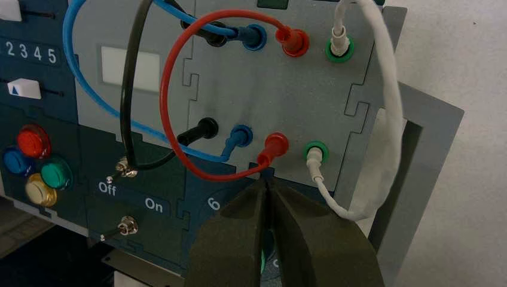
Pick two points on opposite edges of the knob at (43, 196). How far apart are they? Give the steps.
True span ≈ 3.0 cm
Endpoints: (28, 180), (52, 205)
Apparent span = sqrt((52 - 28)^2 + (205 - 180)^2) = 35 px
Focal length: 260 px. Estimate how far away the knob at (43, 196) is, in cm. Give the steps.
Distance from the camera = focal length * true span / apparent span = 260 * 3.0 / 35 = 22.3 cm
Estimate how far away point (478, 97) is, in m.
0.186
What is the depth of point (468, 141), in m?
0.195
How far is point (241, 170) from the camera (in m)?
0.165
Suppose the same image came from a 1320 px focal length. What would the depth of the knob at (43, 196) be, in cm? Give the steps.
Distance from the camera = focal length * true span / apparent span = 1320 * 3.0 / 35 = 113.1 cm
